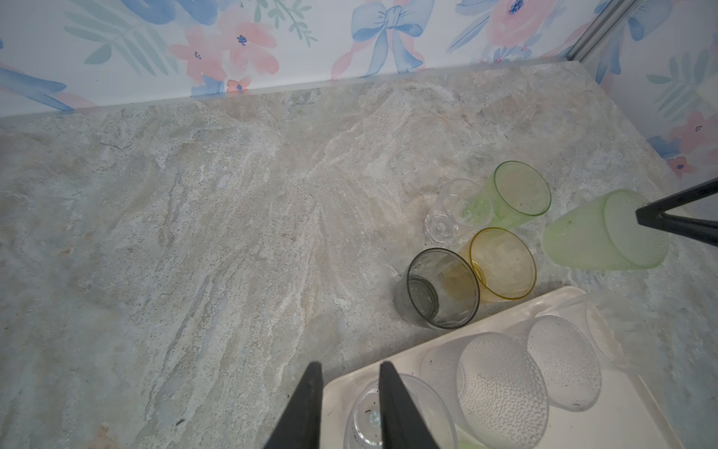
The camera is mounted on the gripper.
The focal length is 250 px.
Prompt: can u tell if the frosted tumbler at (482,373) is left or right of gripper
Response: right

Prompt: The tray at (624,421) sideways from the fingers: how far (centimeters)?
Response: 31.7 cm right

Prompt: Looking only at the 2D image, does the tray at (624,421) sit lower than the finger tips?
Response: yes

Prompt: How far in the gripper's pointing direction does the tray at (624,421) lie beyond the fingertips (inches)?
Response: 4.1 in

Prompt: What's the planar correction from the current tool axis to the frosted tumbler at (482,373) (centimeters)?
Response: 10.3 cm right, then 9.5 cm down

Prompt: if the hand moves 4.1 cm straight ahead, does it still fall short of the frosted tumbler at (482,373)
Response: yes

